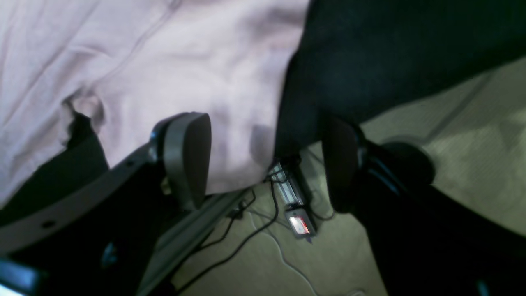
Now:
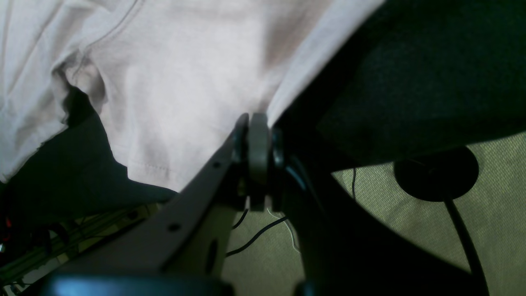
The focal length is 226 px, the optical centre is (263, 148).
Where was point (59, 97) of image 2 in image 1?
[66, 122]
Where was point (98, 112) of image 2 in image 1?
[97, 133]
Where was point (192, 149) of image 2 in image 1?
hidden
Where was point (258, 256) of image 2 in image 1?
[248, 276]
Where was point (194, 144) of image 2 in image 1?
hidden
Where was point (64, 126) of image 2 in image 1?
[63, 148]
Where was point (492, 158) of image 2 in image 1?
[445, 156]
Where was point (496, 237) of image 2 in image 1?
hidden
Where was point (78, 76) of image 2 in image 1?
[83, 104]
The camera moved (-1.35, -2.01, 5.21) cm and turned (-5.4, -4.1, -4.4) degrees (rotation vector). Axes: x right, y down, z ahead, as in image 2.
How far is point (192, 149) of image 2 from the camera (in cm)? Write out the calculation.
Match in image 1: hidden, so can't triangulate
Depth by eye ≈ 14.3 cm
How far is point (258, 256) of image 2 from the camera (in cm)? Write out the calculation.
Match in image 1: (248, 276)
Lens distortion: small
Corrected for the turn = (248, 276) rotated by (5.4, 4.1, 4.4) degrees = (256, 248)
Shift in y = 248 − 256 = -8 px, too small to triangulate
Depth by eye ≈ 126.0 cm
